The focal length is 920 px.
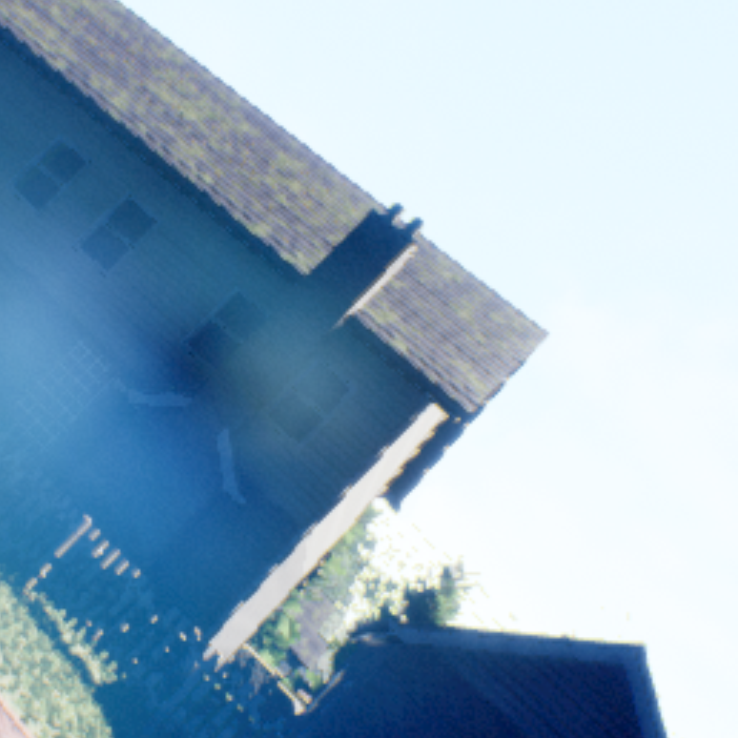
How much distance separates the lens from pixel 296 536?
52.1 ft

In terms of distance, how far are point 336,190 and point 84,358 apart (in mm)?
8503

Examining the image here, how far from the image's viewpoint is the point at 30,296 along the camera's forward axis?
16.8 m

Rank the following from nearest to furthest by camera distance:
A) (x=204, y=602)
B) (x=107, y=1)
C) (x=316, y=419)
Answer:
1. (x=204, y=602)
2. (x=316, y=419)
3. (x=107, y=1)

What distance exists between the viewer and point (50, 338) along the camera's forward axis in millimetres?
16608

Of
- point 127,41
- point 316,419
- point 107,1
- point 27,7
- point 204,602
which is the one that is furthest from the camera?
point 107,1

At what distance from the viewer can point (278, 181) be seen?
20.5 metres

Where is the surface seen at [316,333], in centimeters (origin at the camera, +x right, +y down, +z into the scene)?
(-107, -66, 1647)

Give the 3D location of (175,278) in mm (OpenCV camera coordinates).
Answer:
(-3794, -1756, 17184)

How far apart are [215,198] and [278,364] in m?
3.77

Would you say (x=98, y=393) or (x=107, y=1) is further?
(x=107, y=1)

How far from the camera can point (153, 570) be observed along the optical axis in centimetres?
1559

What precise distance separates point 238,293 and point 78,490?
494 centimetres

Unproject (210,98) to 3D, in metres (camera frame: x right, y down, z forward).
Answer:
(-4.10, -6.81, 22.56)

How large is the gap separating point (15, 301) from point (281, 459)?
5994 millimetres

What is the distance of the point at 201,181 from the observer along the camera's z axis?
58.5 feet

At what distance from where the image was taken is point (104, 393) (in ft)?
53.8

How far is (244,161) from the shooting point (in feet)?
66.5

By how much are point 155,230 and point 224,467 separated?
5.07 meters

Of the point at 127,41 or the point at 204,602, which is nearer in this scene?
the point at 204,602

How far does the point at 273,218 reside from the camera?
18509mm

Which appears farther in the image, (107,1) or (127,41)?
(107,1)

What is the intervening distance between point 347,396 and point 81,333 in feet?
16.9
